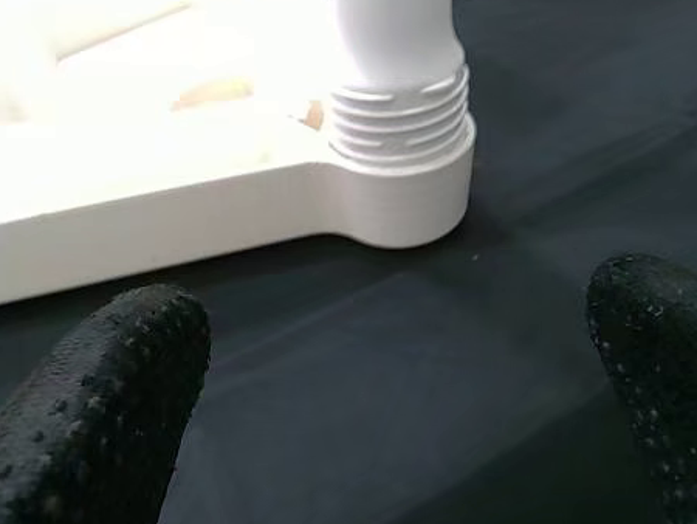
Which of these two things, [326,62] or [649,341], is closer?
[649,341]

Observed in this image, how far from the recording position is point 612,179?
273mm

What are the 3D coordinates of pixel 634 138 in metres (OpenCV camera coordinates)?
(0.135, -0.058, 0.293)

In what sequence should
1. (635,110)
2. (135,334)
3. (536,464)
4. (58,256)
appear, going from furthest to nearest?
(635,110) → (58,256) → (536,464) → (135,334)

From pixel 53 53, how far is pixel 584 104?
1.071ft

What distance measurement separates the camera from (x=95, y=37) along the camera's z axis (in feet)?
1.36

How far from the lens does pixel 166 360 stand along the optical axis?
0.08 m

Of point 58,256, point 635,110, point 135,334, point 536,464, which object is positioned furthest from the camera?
point 635,110

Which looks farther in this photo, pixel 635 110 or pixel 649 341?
pixel 635 110

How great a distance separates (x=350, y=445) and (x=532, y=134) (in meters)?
0.18

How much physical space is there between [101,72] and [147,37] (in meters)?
0.04

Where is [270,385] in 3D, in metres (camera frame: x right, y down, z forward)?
(-0.027, 0.042, 0.217)

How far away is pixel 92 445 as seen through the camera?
0.208 feet

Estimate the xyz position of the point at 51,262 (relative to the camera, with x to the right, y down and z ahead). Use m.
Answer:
(-0.111, 0.000, 0.237)

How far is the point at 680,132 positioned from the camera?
0.957 feet

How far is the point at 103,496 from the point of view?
2.58 inches

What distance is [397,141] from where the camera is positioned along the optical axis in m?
0.22

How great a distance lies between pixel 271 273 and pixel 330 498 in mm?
96

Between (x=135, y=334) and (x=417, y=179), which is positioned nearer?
(x=135, y=334)

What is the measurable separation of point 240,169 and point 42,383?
0.18m

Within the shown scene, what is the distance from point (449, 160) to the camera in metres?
0.23

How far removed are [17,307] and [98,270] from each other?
37mm

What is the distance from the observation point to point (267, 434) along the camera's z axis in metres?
0.20
